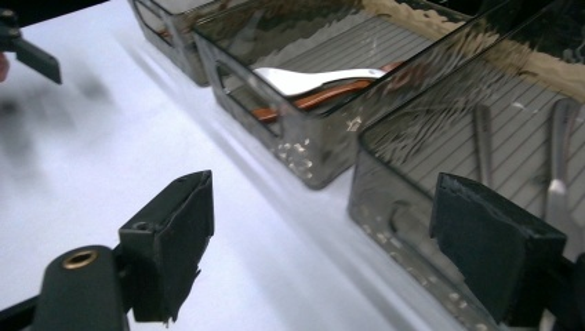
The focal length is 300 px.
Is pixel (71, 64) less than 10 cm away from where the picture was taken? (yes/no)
No
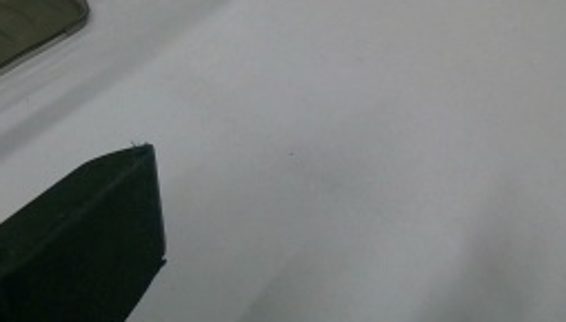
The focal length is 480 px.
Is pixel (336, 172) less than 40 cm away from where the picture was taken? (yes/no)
Yes
